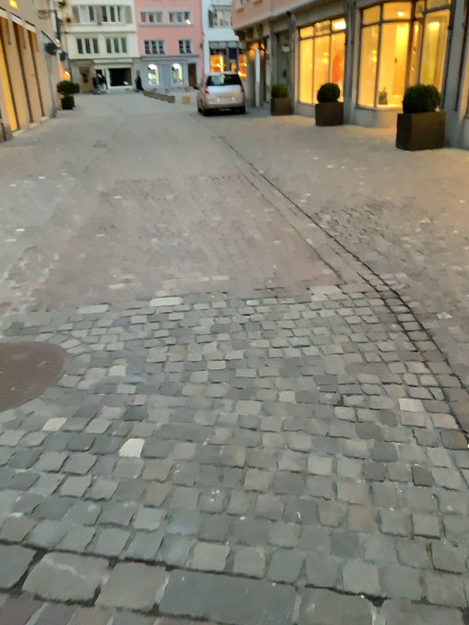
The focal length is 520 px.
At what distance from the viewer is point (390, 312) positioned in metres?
3.18

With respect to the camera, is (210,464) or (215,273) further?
(215,273)

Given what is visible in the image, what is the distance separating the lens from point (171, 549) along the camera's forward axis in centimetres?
157

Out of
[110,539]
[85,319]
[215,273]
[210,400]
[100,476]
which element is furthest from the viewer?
[215,273]

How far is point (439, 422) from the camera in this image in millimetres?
2135

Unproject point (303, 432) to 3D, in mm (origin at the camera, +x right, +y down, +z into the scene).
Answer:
(281, 511, 2096)

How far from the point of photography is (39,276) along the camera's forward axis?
13.5 feet

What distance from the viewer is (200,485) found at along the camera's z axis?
1822 mm

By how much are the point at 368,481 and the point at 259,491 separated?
388 millimetres

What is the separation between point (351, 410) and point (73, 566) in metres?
1.25

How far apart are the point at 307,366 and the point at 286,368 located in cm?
11

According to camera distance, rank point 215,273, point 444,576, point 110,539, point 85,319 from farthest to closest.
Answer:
point 215,273 → point 85,319 → point 110,539 → point 444,576

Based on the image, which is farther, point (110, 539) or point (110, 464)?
point (110, 464)

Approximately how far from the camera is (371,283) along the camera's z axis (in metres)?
3.67

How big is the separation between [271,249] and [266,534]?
3.08 m

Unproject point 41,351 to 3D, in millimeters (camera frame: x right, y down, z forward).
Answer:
(-1054, 252, 2848)

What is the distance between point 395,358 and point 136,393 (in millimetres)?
1307

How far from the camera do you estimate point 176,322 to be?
3.13 metres

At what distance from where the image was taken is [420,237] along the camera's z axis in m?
4.51

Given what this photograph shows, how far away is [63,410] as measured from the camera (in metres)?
2.30

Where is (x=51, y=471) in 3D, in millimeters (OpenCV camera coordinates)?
(-673, 612, 1916)

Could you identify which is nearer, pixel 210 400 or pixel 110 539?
pixel 110 539

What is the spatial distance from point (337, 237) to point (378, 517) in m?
3.31
